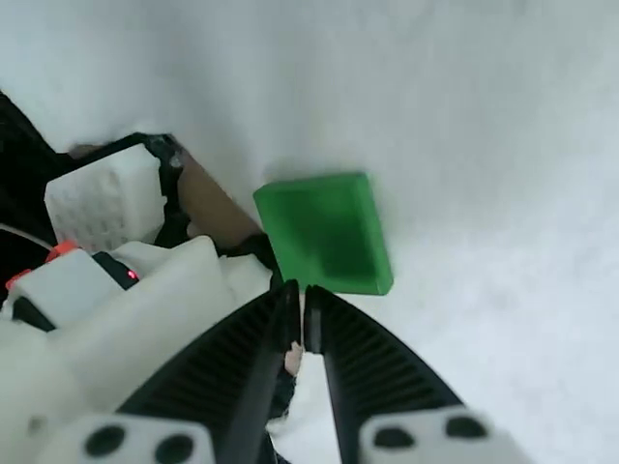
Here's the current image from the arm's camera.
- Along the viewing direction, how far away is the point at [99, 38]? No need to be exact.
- 0.14 m
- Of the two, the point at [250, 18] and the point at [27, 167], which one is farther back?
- The point at [27, 167]
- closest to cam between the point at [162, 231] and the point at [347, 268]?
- The point at [347, 268]
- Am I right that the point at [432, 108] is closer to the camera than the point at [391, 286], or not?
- Yes
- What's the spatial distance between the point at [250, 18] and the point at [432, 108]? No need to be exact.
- 0.05 m
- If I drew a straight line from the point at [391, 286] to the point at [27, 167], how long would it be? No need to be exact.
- 0.16 m
